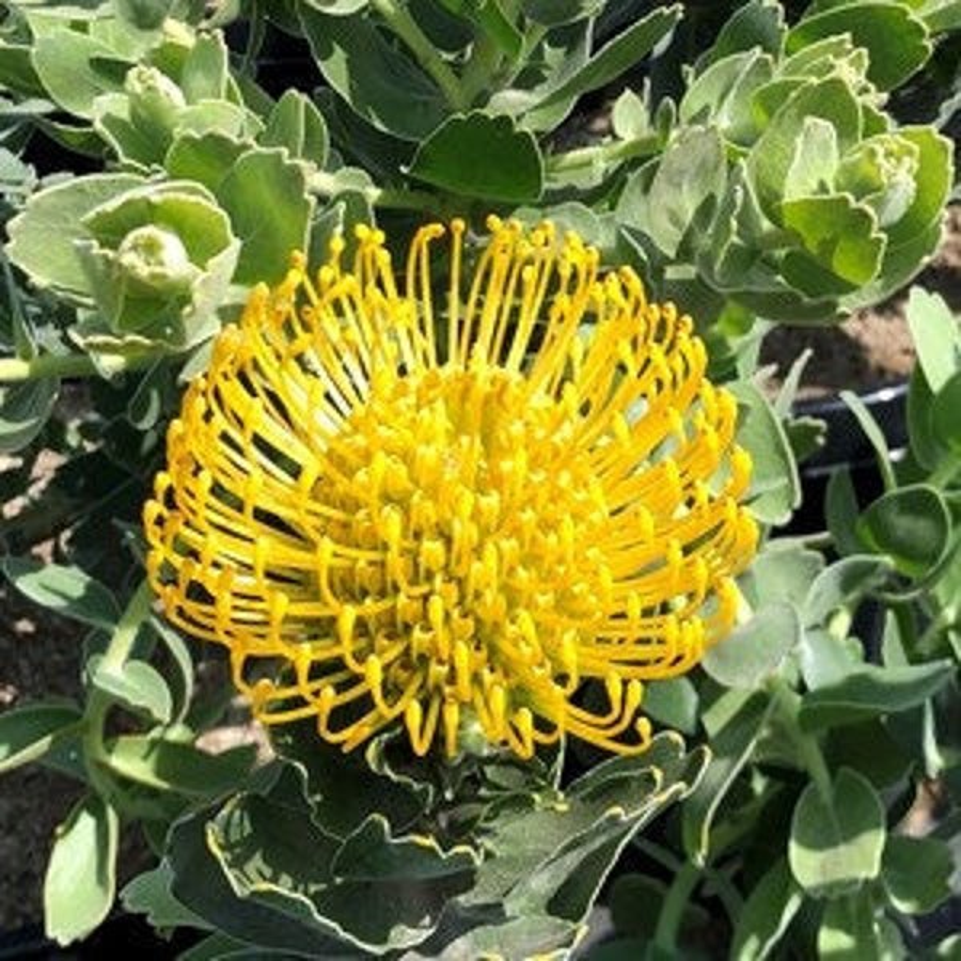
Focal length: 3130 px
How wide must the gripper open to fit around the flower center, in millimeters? 57 millimeters
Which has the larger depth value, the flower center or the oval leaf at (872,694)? the oval leaf
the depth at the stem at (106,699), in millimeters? 580 millimeters
